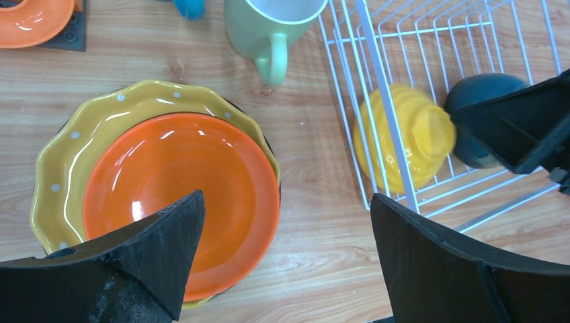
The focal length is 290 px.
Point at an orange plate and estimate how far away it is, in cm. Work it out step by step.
Location: (183, 153)
Opposite edges: (108, 148), (265, 250)
Size in the image = √((265 - 108)² + (250 - 148)²) = 187 px
True size ≈ 15.0 cm
Depth = focal length · true size / size in the image = 290 · 15.0 / 187 = 23.3 cm
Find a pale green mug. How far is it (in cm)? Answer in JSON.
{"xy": [267, 23], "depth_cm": 22.3}
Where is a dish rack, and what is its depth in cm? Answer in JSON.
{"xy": [424, 43], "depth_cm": 39.9}
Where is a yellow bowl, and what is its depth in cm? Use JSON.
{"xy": [424, 122], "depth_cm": 29.1}
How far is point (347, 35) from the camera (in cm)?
35.9
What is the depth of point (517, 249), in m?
0.43
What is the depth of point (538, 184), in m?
0.46
